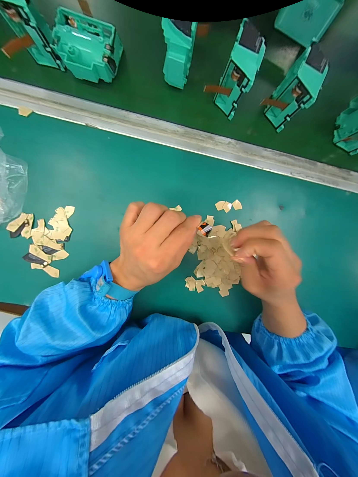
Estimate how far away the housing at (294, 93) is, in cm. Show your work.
Edges: (324, 57), (270, 123)
Physical span ≈ 13.4 cm
Apparent span = √((324 - 270)² + (123 - 57)²) = 85 px
Focal length ≈ 160 px
Depth = focal length · physical span / apparent span = 160 · 13.4 / 85 = 25.2 cm
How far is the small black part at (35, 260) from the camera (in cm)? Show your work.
Edges: (24, 255), (46, 266)
Physical span ≈ 3.9 cm
Apparent span = √((46 - 24)² + (266 - 255)²) = 25 px
Depth = focal length · physical span / apparent span = 160 · 3.9 / 25 = 25.0 cm
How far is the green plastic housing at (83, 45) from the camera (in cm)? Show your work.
Edges: (51, 33), (121, 58)
Physical span ≈ 10.8 cm
Apparent span = √((121 - 51)² + (58 - 33)²) = 74 px
Depth = focal length · physical span / apparent span = 160 · 10.8 / 74 = 23.4 cm
